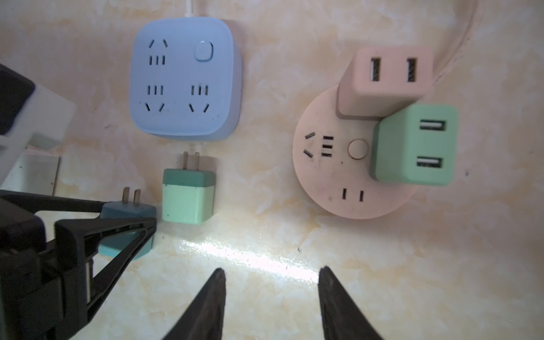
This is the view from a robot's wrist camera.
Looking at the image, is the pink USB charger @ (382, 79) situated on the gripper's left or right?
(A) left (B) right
B
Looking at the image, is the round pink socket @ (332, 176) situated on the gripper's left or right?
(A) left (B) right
B
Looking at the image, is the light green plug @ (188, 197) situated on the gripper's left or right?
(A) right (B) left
B
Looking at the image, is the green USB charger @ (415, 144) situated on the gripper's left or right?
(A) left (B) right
B
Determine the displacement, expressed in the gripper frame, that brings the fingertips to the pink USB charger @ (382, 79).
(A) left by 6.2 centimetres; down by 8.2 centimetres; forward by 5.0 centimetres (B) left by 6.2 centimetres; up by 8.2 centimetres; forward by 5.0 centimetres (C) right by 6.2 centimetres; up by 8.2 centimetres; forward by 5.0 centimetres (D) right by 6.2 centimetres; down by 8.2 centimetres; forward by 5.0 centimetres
C
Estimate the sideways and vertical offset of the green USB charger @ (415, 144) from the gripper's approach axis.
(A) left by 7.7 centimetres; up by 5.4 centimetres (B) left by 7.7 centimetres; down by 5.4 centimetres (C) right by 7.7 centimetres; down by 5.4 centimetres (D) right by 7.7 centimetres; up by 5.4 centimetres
D
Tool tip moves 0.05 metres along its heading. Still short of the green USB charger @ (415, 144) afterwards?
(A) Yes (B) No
B
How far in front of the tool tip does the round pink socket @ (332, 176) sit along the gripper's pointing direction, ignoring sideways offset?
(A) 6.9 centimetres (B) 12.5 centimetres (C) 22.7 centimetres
A
